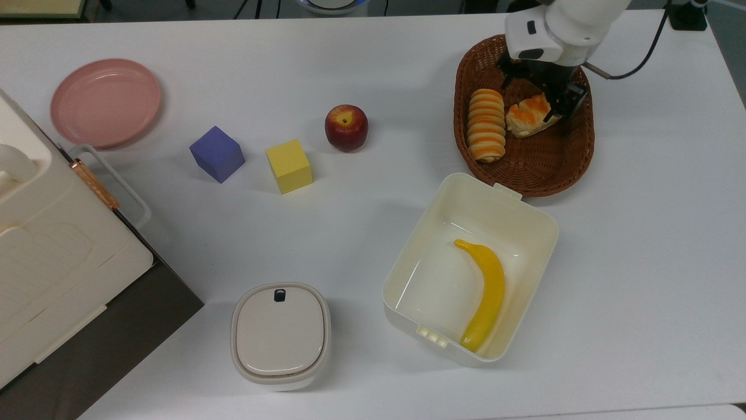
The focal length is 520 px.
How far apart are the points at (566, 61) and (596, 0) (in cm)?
11.8
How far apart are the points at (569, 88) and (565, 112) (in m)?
0.047
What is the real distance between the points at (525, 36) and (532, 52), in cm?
2.4
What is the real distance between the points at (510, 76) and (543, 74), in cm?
9.9
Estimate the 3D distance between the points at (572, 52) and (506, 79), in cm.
18.8
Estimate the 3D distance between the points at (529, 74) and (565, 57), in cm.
10.9
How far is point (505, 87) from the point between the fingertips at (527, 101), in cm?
4.7
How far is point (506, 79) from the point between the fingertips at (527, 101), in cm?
5.8
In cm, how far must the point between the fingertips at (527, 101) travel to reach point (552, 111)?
6.0
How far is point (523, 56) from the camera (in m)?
0.732
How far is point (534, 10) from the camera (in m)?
0.727
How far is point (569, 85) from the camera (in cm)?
81.2
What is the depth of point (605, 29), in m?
0.682
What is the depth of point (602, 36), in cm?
69.2
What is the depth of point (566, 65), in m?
0.753
